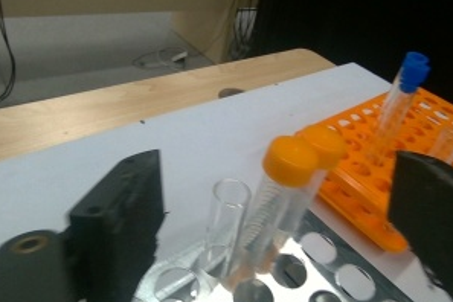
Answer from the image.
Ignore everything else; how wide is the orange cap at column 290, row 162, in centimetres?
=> 1.9 cm
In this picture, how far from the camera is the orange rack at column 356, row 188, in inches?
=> 10.0 in
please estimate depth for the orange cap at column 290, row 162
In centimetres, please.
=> 12.8 cm
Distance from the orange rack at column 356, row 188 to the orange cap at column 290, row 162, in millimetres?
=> 146 mm
